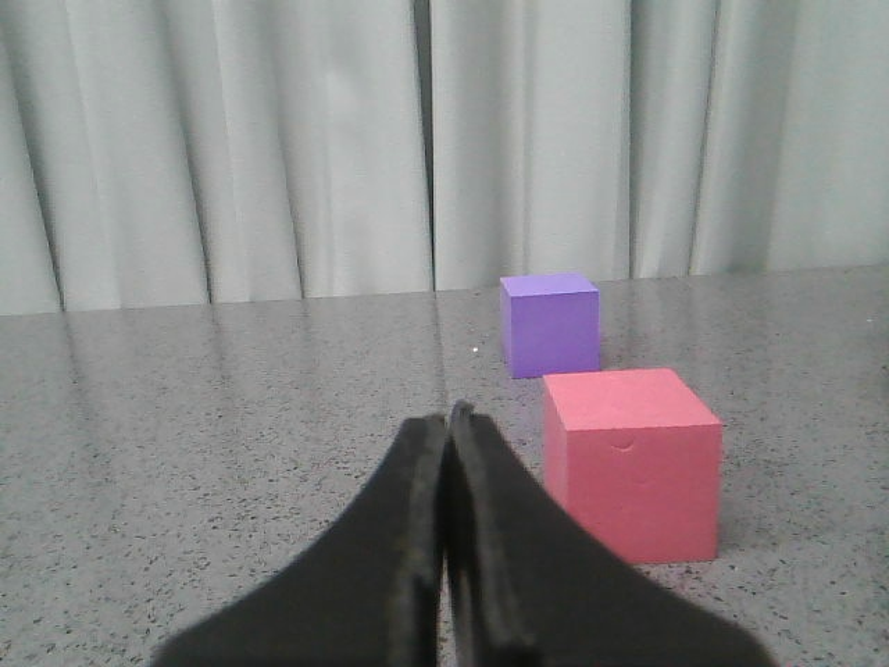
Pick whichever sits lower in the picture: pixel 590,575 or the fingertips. Pixel 590,575
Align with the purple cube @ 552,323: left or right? Right
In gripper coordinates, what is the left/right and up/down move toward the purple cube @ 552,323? Right 78 mm and down 103 mm
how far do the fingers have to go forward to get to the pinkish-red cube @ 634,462 Approximately 130 mm
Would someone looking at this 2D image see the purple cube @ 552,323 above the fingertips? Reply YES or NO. YES
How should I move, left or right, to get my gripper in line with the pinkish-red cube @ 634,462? Right
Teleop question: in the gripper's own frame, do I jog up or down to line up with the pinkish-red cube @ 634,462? Down
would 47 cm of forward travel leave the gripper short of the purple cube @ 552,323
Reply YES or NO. NO
